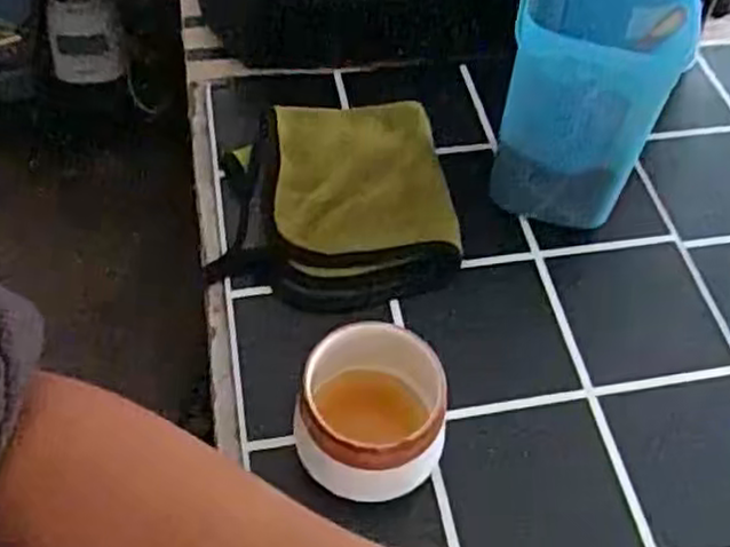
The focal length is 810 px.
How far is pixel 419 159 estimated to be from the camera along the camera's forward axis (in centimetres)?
53.4

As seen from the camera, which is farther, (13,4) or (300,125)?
(13,4)

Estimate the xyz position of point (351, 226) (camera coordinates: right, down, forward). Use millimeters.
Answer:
(-8, -30, 506)

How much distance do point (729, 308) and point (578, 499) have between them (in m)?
0.16

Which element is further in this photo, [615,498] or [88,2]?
[88,2]

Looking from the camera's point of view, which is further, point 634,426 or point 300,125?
point 300,125

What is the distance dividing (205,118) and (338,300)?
0.623 feet

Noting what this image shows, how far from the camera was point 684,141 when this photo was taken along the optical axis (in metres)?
0.60

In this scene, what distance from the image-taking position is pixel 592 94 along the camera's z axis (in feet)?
1.54

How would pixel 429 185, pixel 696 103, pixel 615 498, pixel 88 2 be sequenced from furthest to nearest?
pixel 88 2
pixel 696 103
pixel 429 185
pixel 615 498

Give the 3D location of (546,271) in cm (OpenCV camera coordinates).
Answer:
(11.5, -0.1, 51.1)

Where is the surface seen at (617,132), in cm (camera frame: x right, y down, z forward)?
(15.4, -8.6, 48.5)

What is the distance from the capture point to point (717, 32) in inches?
26.73

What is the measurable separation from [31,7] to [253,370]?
1.52m

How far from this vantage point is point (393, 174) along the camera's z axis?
528 millimetres

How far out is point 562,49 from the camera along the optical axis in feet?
1.46

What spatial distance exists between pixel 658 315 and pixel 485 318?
0.360 ft

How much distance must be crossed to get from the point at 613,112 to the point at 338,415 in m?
0.25

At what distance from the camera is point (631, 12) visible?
0.47 metres

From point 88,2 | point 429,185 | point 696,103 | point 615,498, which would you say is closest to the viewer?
point 615,498

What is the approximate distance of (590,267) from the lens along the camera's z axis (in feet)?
1.70

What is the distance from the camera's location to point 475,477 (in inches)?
18.03

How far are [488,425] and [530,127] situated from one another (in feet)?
0.61
